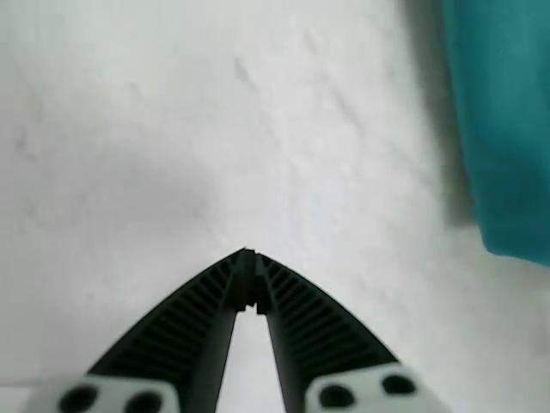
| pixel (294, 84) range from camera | 14.1 centimetres |
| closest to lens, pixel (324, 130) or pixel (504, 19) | Pixel (504, 19) |
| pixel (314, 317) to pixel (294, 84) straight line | 8.5 centimetres |
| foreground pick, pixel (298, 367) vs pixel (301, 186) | Pixel (298, 367) |
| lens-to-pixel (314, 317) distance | 9.7 centimetres |
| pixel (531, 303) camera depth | 15.6 centimetres |
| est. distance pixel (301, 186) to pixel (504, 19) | 8.2 centimetres |
